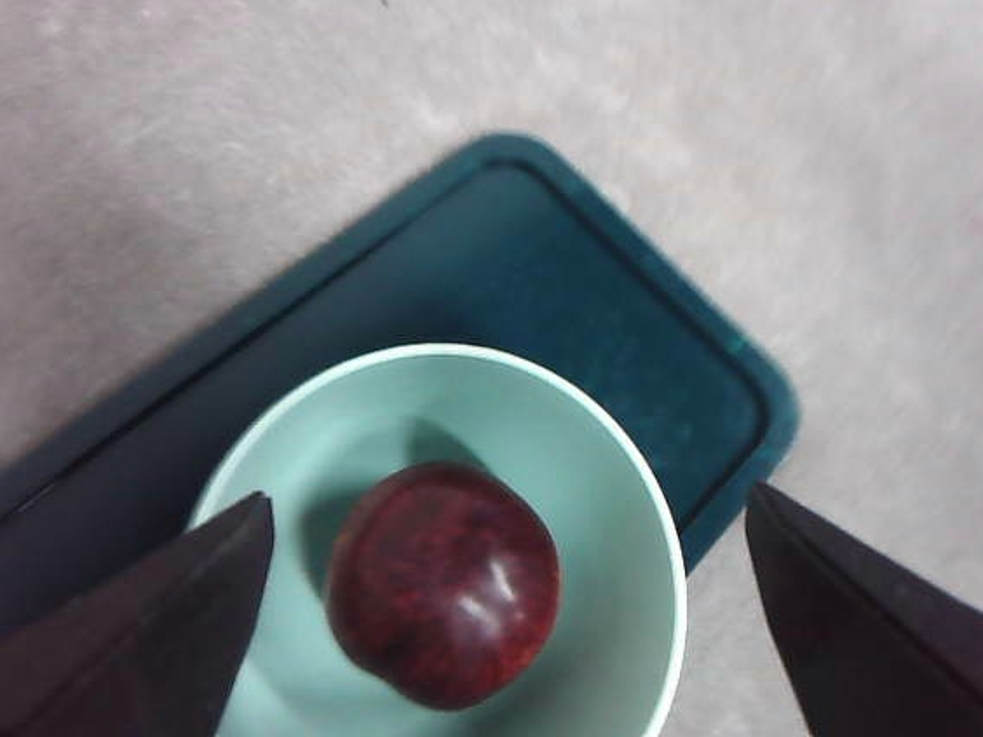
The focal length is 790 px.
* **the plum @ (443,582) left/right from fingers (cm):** 2 to the left
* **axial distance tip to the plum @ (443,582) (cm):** 6
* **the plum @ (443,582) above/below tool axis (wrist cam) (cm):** 6 down
